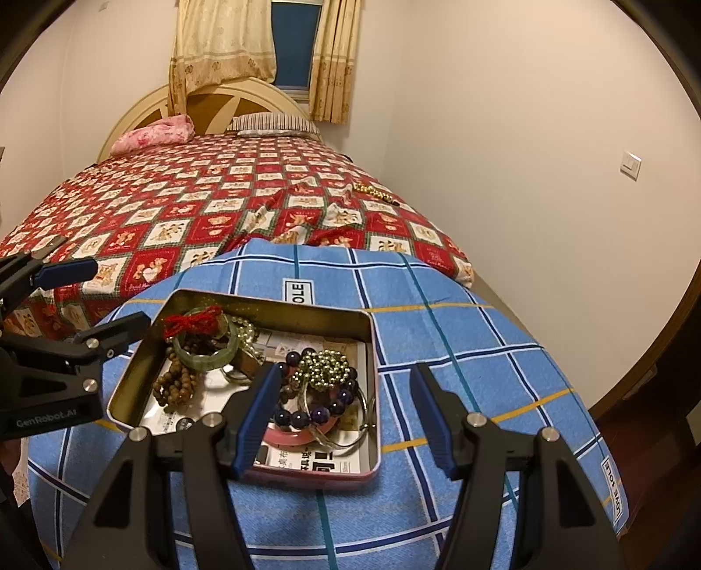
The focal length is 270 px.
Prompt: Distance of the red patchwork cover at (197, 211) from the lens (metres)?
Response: 0.456

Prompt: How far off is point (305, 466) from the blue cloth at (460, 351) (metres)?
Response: 0.197

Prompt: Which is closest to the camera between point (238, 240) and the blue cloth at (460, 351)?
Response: blue cloth at (460, 351)

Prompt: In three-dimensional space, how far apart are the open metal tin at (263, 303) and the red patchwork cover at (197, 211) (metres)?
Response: 0.351

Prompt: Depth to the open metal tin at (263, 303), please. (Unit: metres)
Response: 0.241

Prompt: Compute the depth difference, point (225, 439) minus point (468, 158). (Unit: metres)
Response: -1.222

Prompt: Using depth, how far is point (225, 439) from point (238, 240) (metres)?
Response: 0.378

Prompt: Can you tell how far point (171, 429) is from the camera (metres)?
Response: 0.168

